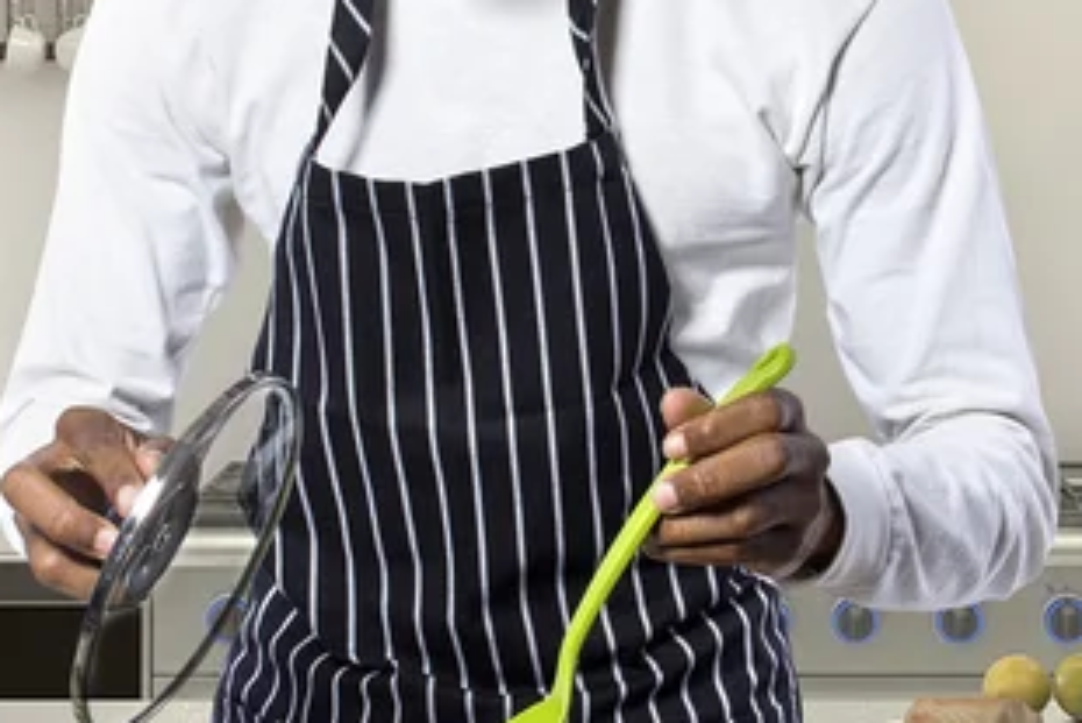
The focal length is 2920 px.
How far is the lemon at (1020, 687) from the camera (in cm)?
264.6
